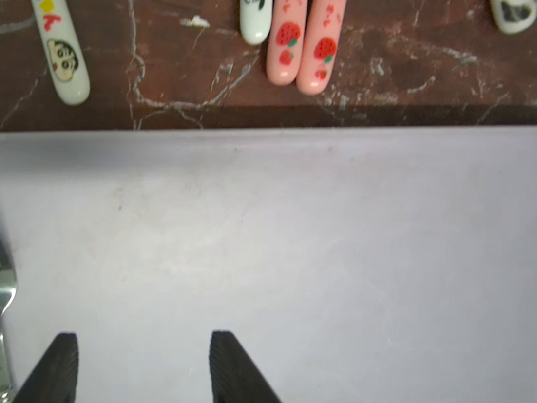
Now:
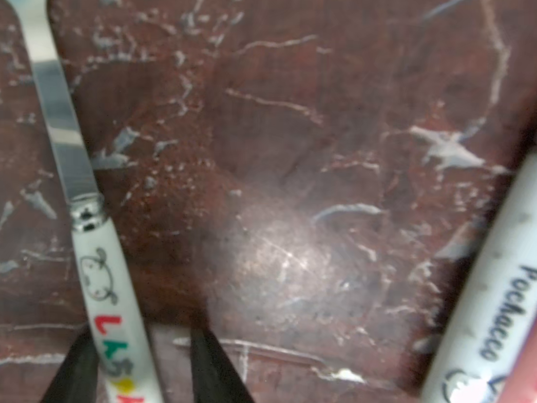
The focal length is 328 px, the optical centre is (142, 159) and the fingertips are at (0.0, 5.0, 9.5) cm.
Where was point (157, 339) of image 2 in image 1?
[74, 3]
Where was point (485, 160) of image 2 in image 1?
out of view
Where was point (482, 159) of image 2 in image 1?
out of view
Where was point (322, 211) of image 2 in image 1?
out of view
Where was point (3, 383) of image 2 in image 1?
out of view
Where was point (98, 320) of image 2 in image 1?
out of view
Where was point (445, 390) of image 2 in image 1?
out of view
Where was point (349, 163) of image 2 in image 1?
out of view
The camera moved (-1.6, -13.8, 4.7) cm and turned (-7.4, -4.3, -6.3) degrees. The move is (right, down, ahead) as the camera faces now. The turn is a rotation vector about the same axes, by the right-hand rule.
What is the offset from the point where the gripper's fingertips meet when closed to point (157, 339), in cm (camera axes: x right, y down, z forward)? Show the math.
Match in image 1: (74, 3)
Lens distortion: small
Without the rotation = (74, 3) rotated by (7.4, 4.3, 6.3) degrees = (116, -56)
Disparity in y = -56 − 339 = -395 px
Pixels from centre = -56 − 159 = -215 px
Depth = (focal length × move down − pixels from centre × move ahead) / disparity = (328 × (-13.8) − (-215) × 4.7) / (-395) = (-4526.4 − (-1010.5)) / (-395) = -3515.9 / (-395) = 8.9 cm
Right of the camera ≈ 0.4 cm
Down from the camera ≈ 4.6 cm
Offset = (right, down, depth) − fingertips = (0.4, 4.6, 8.9) − (0.0, 5.0, 9.5) = (0.4, -0.4, -0.6) cm
Would closing now pinch that exact spot? yes
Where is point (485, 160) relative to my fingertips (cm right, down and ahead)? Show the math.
Match in image 1: out of view, so can't triangulate
Depth by eye ≈ 7.7 cm
Right of the camera = (x − centre x) × depth / focal length = (485 − 142) × 7.7 / 328 = 8.1 cm
Down from the camera = (y − centre y) × depth / focal length = (160 − 159) × 7.7 / 328 = 0.0 cm
Offset = (right, down, depth) − fingertips = (8.1, 0.0, 7.7) − (0.0, 5.0, 9.5) = (8.1, -5.0, -1.8) cm
Would closing now pinch that exact spot? no
